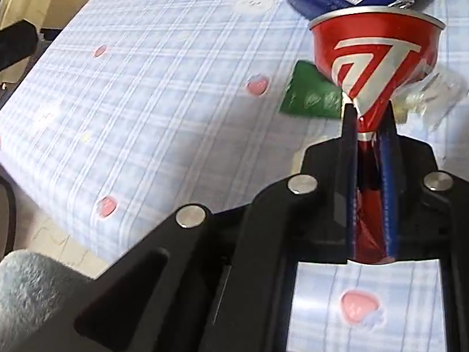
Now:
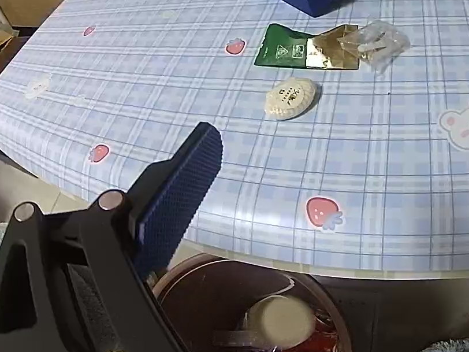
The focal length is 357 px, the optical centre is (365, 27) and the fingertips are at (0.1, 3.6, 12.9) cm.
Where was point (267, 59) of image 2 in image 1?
[294, 107]
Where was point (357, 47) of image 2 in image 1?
[404, 98]
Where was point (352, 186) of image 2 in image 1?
[396, 279]
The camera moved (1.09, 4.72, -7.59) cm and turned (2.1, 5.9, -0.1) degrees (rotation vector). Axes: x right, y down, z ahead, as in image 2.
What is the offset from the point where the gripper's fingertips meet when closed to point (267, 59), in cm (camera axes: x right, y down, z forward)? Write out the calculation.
In image 1: (294, 107)
Lens distortion: small
Corrected for the turn = (294, 107) rotated by (-2.1, -5.9, 0.1) degrees = (254, 123)
Disparity in y = 123 - 59 = 64 px
Pixels from centre = 123 - 27 = 96 px
Depth = (focal length * move down - pixels from centre * move ahead) / disparity = (357 * 4.72 - 96 * (-7.59)) / 64 = (1685.04 - (-728.64)) / 64 = 2413.68 / 64 = 37.7 cm
Right of the camera ≈ -10.7 cm
Down from the camera ≈ 3.6 cm
From the fingertips = (right, down, depth) - fingertips = (-10.7, 3.6, 37.7) - (0.1, 3.6, 12.9) = (-10.8, 0.0, 24.8) cm
If I closed now, would that point be between the fingertips? no
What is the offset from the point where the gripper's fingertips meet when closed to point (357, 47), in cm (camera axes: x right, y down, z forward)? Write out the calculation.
In image 1: (404, 98)
Lens distortion: small
Corrected for the turn = (404, 98) rotated by (-2.1, -5.9, 0.1) degrees = (367, 111)
Disparity in y = 111 - 47 = 64 px
Pixels from centre = 111 - 27 = 84 px
Depth = (focal length * move down - pixels from centre * move ahead) / disparity = (357 * 4.72 - 84 * (-7.59)) / 64 = (1685.04 - (-637.56)) / 64 = 2322.6 / 64 = 36.3 cm
Right of the camera = (x - centre x) * depth / focal length = (357 - 365) * 36.3 / 357 = -0.8 cm
Down from the camera = (y - centre y) * depth / focal length = (47 - 27) * 36.3 / 357 = 2.0 cm
From the fingertips = (right, down, depth) - fingertips = (-0.8, 2.0, 36.3) - (0.1, 3.6, 12.9) = (-0.9, -1.6, 23.4) cm
If I closed now, would that point be between the fingertips? no
